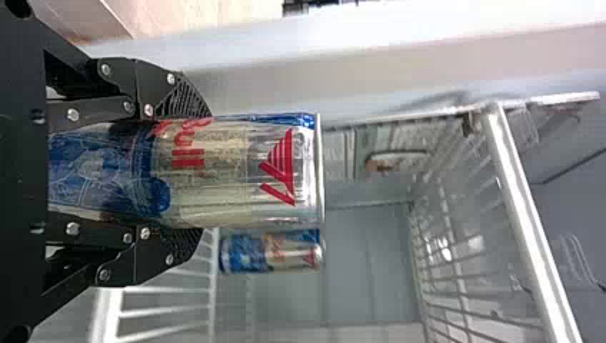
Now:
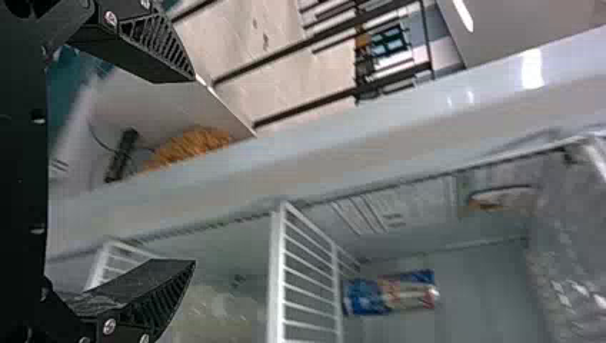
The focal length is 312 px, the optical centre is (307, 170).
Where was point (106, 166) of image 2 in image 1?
out of view
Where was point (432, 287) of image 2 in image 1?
[317, 247]
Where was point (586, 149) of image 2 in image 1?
[487, 118]
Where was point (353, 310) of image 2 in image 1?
[231, 268]
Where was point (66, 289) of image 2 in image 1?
out of view
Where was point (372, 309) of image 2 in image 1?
[252, 267]
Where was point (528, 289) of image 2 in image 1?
[404, 249]
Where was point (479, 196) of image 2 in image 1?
[377, 157]
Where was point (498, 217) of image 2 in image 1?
[391, 181]
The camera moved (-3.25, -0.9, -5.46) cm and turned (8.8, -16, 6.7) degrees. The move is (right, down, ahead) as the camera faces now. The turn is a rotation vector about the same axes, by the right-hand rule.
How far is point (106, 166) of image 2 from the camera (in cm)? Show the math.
In image 1: out of view, so can't triangulate
Depth ≈ 132.5 cm
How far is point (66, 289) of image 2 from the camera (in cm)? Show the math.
In image 1: out of view, so can't triangulate
Depth ≈ 72.0 cm
